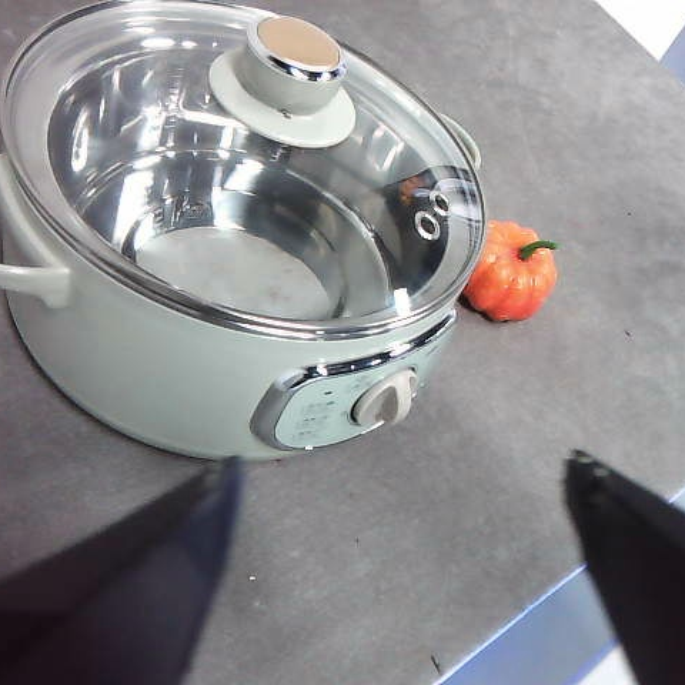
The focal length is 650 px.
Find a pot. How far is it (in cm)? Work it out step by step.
Position in the image: (153, 356)
Endpoints: (2, 92), (432, 366)
Size in pixels = √((432 - 2)² + (366 - 92)²) = 510 px
Physical size ≈ 23.5 cm
Depth = focal length × physical size / size in pixels = 650 × 23.5 / 510 = 30.0 cm
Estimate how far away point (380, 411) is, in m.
0.345
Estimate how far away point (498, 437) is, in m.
0.454
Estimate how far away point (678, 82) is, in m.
0.982
